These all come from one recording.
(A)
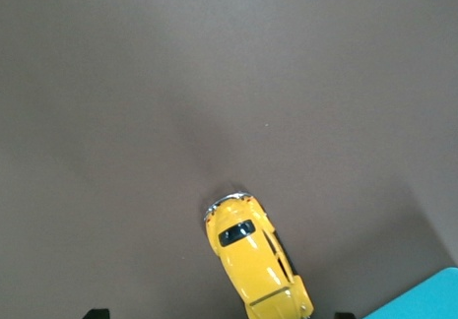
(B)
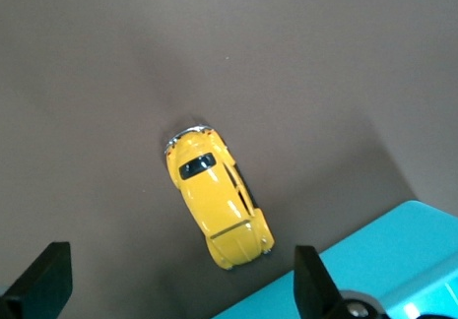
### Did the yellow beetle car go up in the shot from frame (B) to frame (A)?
No.

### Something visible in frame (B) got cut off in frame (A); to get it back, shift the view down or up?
Down.

